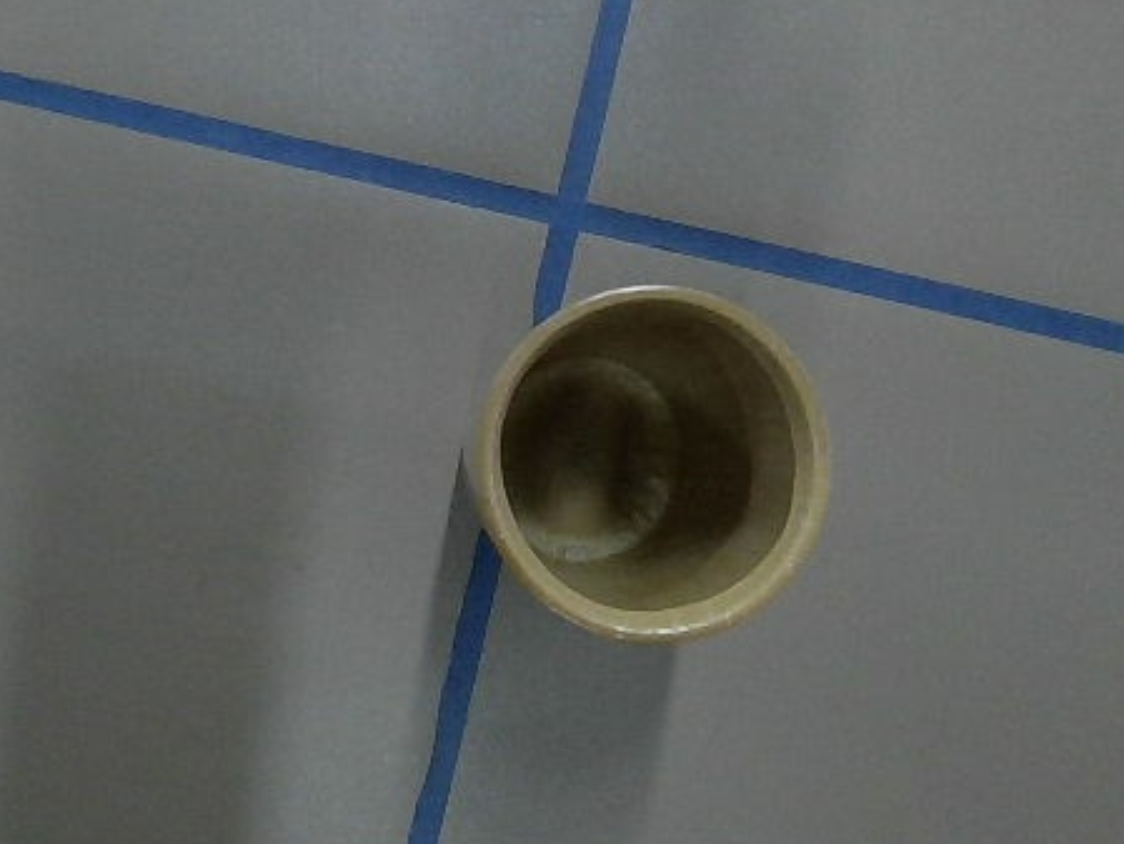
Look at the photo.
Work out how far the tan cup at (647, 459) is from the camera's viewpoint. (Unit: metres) 0.385 m
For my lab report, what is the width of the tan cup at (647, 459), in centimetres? 9.3 cm
